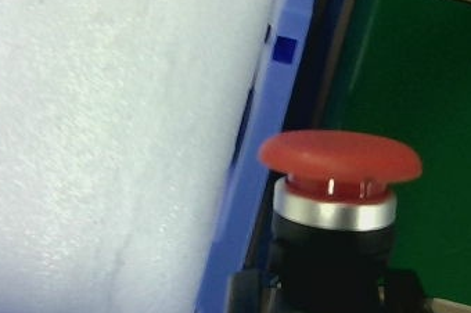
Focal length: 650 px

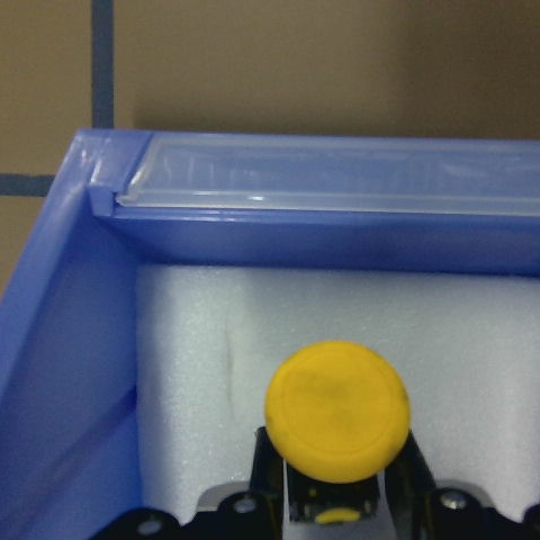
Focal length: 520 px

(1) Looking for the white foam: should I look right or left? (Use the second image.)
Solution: right
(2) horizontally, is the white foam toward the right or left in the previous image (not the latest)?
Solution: left
